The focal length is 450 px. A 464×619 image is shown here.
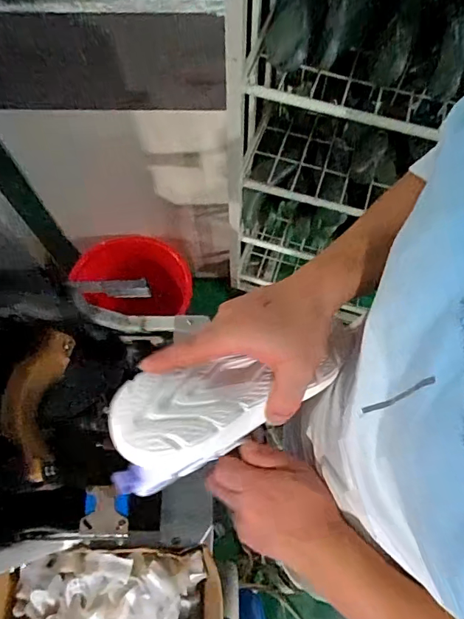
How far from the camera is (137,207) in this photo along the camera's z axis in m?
1.26

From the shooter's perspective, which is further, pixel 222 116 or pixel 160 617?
pixel 222 116

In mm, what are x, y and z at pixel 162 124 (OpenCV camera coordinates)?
(-147, -372, 988)

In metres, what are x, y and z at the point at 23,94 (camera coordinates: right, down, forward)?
(-0.418, -0.415, 0.946)

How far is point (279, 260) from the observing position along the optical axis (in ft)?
4.73

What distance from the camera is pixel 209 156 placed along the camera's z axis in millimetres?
1091

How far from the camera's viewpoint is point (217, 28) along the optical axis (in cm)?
79.6

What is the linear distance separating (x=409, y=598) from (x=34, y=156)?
44.23 inches

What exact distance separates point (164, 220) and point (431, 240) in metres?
1.07

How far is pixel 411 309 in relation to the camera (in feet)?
1.02

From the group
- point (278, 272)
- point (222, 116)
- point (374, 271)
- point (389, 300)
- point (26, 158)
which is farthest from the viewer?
point (278, 272)

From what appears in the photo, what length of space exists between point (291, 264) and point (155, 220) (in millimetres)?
447

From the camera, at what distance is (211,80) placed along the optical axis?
0.92m

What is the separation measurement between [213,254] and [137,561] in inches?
39.31

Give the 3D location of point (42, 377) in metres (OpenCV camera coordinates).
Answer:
(-0.252, 0.096, 0.588)

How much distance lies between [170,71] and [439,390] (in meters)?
0.83

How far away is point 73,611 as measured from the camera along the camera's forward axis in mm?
641

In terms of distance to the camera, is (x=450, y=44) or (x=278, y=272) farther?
(x=278, y=272)

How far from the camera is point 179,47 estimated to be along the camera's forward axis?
2.772 ft

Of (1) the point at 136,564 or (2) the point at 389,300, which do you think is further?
(1) the point at 136,564

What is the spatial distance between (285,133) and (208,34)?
0.30 meters

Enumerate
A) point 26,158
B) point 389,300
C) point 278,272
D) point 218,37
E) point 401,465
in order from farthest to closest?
point 278,272 > point 26,158 > point 218,37 > point 389,300 > point 401,465

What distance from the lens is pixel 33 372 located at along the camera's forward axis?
1.904 ft
